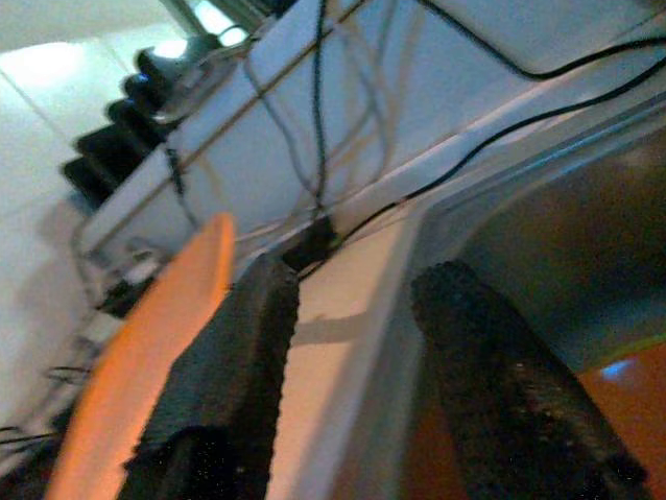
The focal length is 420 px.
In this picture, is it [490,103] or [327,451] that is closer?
[327,451]

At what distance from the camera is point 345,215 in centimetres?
53.1

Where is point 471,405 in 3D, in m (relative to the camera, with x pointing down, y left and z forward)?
(0.027, -0.024, 0.072)

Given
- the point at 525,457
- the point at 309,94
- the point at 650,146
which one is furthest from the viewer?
the point at 309,94

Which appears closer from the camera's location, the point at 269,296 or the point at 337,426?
the point at 269,296

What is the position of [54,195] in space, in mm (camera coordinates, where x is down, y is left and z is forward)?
(-107, 547, 808)

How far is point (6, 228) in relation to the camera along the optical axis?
29.08 inches

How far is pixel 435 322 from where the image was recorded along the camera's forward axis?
9.1cm

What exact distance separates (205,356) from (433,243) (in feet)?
1.062

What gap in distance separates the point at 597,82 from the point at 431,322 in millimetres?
372

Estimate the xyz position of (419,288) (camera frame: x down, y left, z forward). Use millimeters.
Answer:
(10, -21, 104)

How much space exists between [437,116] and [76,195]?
746 mm

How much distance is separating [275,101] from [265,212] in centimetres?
16.2

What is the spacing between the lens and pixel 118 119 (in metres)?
0.668

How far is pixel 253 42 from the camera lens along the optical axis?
46.1cm

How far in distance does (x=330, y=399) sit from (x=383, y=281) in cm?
12.8

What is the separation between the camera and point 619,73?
1.137 ft

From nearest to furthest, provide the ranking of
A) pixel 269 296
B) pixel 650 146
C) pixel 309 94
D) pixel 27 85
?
pixel 269 296, pixel 650 146, pixel 309 94, pixel 27 85

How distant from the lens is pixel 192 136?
1.781 ft

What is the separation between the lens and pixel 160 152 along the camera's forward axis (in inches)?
22.69

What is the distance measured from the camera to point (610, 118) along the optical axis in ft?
1.096

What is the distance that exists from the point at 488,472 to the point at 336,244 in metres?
0.457

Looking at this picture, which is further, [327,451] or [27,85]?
[27,85]
